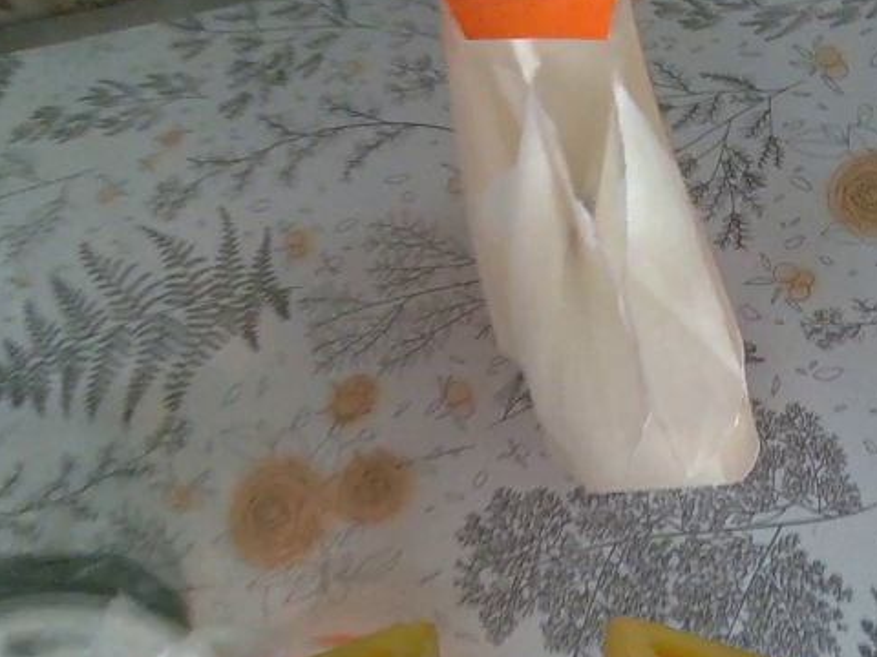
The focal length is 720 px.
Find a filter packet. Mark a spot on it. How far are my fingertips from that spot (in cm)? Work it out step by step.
Where the fingertips would meet: at (522, 654), depth ~ 9.3 cm
Filter packet: at (600, 292), depth ~ 19.3 cm
Forward = object depth - fingertip depth = 19.3 - 9.3 = 10.0 cm
Right of the fingertips ~ 2.2 cm
Down from the fingertips ~ -6.0 cm
Distance = sqrt(forward**2 + right**2 + down**2) = sqrt(10.0**2 + 2.2**2 + (-6.0)**2) = 11.9 cm
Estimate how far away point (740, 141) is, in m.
0.312
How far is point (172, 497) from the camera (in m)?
0.302
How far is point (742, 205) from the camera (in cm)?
30.3
